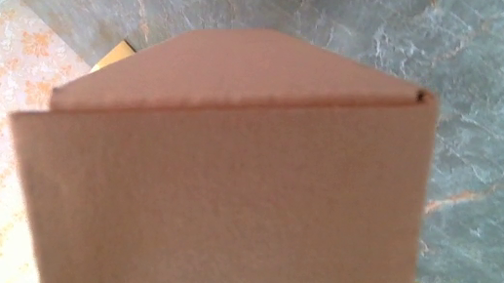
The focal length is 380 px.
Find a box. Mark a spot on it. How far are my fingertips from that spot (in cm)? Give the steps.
Where the fingertips would meet: at (237, 271), depth ~ 9.3 cm
Box: at (222, 219), depth ~ 5.3 cm
Forward = object depth - fingertip depth = 5.3 - 9.3 = -4.0 cm
Right of the fingertips ~ -0.2 cm
Down from the fingertips ~ -2.2 cm
Distance = sqrt(forward**2 + right**2 + down**2) = sqrt((-4.0)**2 + (-0.2)**2 + (-2.2)**2) = 4.6 cm
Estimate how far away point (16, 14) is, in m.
0.71
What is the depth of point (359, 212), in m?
0.05
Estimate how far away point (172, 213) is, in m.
0.05
